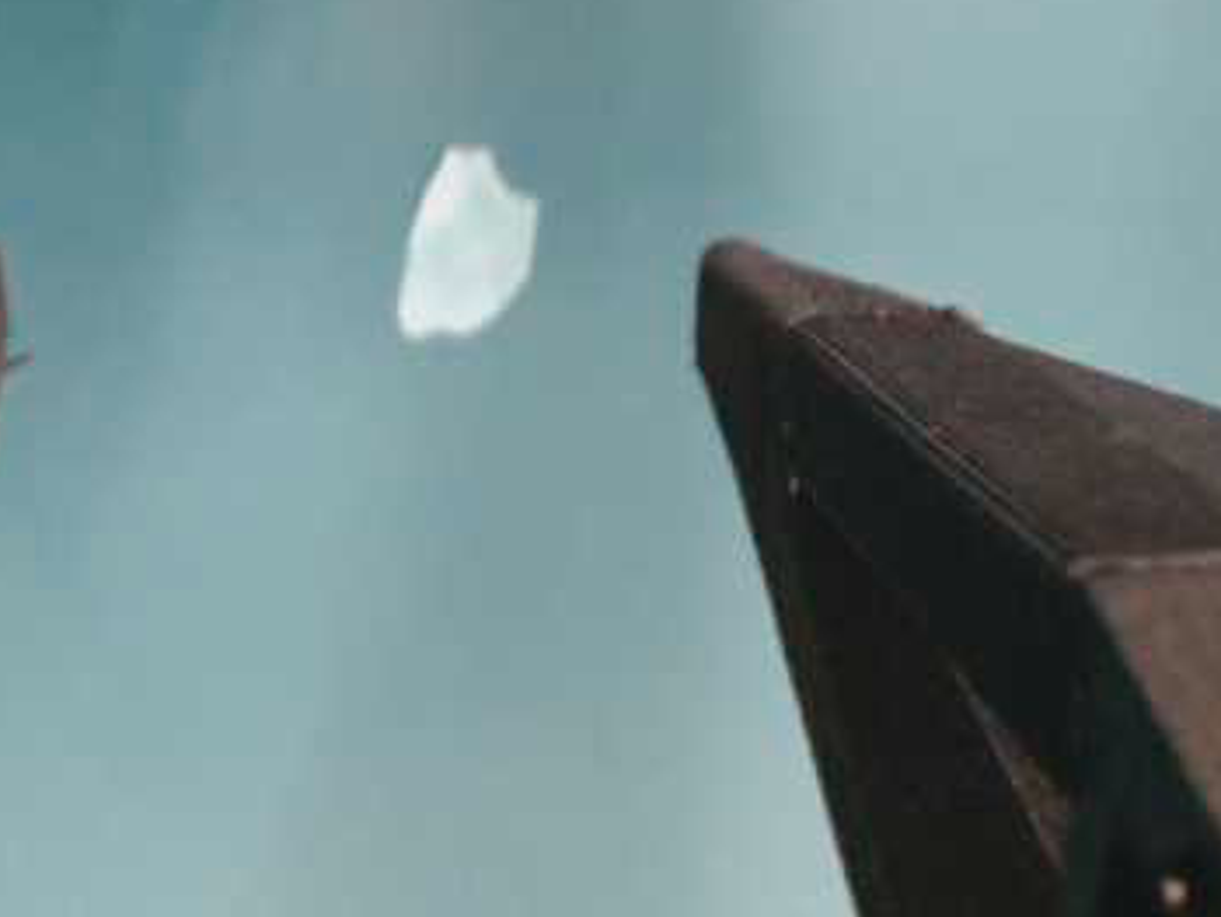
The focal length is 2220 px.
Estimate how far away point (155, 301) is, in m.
0.21
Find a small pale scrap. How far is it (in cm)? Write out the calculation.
Location: (462, 245)
Edges: (456, 338), (485, 149)
Apparent size = sqrt((485 - 456)^2 + (338 - 149)^2) = 191 px
Real size ≈ 1.8 cm
Depth = focal length * real size / apparent size = 2220 * 1.8 / 191 = 20.9 cm
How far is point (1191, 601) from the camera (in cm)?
9.4
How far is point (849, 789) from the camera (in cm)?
13.6
